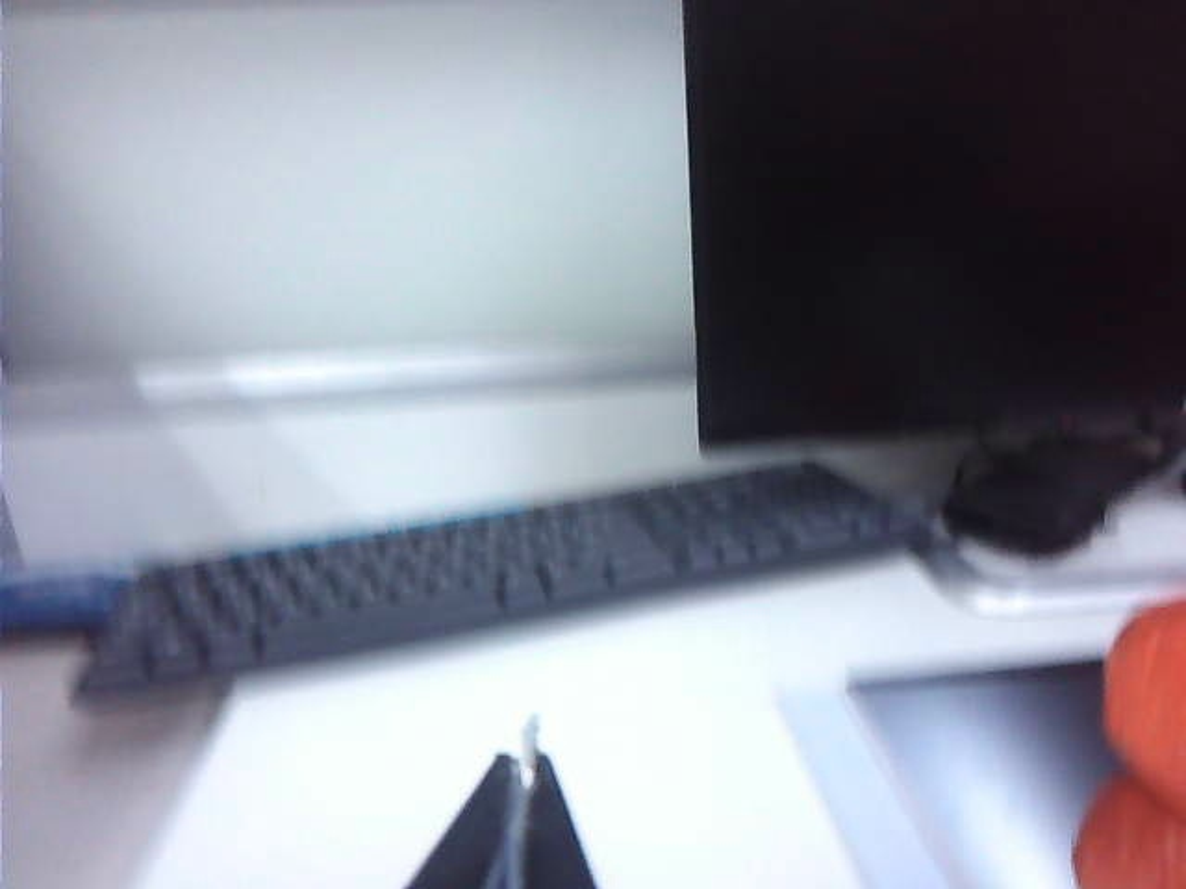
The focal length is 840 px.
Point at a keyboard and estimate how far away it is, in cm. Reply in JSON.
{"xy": [208, 619], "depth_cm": 42.9}
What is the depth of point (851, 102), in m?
0.399
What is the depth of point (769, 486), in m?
0.557
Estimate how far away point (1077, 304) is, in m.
0.432
